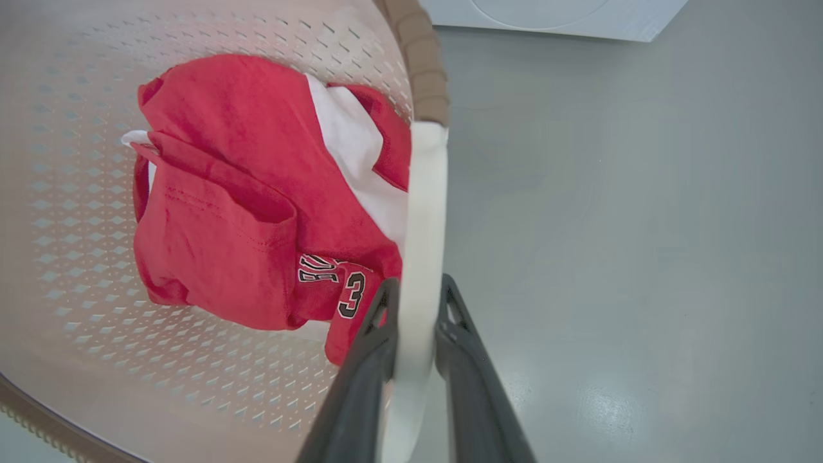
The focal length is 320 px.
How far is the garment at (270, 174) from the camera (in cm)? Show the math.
Real span ~ 14.0 cm
Edge pixels: (230, 320), (299, 73)
Span in pixels = sqrt((299 - 230)**2 + (320 - 73)**2) = 256 px
Distance = focal length * real span / span in pixels = 320 * 14.0 / 256 = 17.5 cm
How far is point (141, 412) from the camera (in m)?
0.175
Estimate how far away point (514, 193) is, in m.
0.336
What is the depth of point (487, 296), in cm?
33.9
